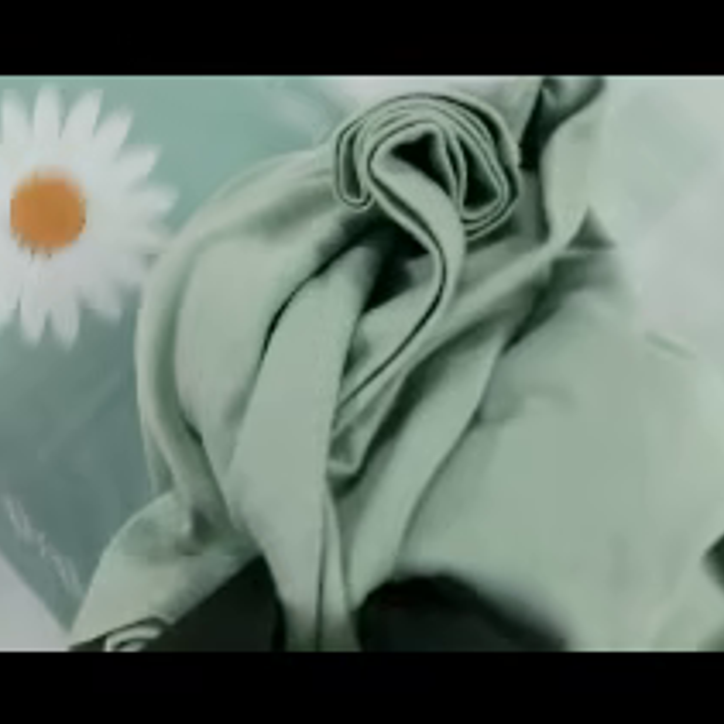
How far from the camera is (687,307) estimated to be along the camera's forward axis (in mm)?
315

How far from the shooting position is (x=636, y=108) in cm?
32.2

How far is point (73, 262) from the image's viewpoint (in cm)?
35.0

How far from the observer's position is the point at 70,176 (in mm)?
352

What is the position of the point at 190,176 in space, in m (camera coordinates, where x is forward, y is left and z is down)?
(0.344, 0.075, -0.081)

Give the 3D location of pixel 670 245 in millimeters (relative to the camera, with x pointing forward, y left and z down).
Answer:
(317, -120, -45)

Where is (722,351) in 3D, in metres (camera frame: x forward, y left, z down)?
(0.311, -0.138, -0.004)

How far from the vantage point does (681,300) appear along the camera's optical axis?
1.034 feet

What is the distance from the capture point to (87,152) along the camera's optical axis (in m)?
0.352

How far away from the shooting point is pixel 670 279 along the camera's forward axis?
316 millimetres

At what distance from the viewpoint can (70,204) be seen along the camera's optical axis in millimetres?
352

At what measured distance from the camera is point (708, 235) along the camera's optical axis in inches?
12.42
